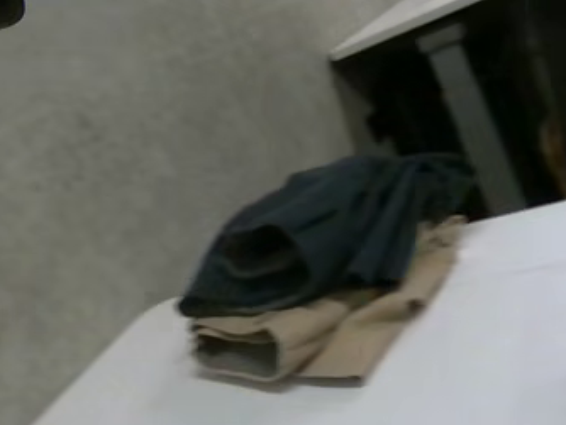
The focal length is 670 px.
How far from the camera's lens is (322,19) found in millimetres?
1777

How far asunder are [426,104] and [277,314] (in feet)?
4.66

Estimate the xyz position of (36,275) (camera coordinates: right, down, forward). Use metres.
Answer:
(-0.301, 0.076, 0.802)

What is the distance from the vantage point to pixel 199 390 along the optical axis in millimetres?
641

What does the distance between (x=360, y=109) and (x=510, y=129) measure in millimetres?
395

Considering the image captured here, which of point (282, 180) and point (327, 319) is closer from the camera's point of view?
point (327, 319)

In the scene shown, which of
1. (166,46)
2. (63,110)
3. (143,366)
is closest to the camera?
(143,366)

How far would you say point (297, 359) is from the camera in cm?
54.9

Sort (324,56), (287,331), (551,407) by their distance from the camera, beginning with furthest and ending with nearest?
(324,56)
(287,331)
(551,407)

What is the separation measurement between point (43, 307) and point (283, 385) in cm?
36.8

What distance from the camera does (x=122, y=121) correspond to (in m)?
1.00

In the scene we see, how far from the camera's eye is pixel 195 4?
49.54 inches

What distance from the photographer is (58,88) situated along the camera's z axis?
903 mm

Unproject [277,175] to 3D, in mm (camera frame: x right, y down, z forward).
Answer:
(-13, -77, 1358)

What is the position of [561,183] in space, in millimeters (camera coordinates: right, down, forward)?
(740, -79, 1797)

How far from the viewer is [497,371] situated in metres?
0.47

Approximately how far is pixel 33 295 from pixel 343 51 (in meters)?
1.17

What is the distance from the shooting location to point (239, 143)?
126.8 centimetres

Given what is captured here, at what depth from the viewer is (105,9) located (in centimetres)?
102.9

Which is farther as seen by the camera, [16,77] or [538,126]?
[538,126]

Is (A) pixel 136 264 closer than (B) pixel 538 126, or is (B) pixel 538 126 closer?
(A) pixel 136 264

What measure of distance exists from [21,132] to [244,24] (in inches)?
27.29

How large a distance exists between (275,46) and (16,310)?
0.92m
